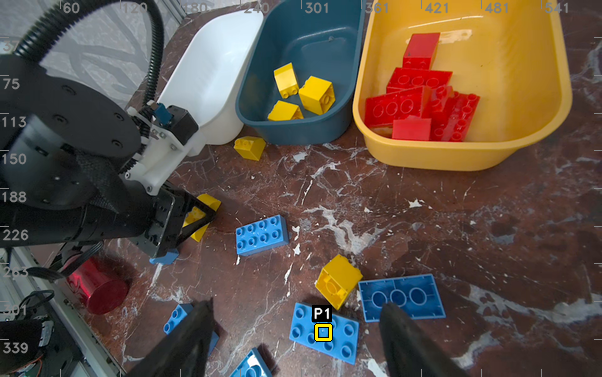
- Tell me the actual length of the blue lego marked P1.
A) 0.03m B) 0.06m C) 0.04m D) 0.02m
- B) 0.06m
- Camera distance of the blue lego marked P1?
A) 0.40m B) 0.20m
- B) 0.20m
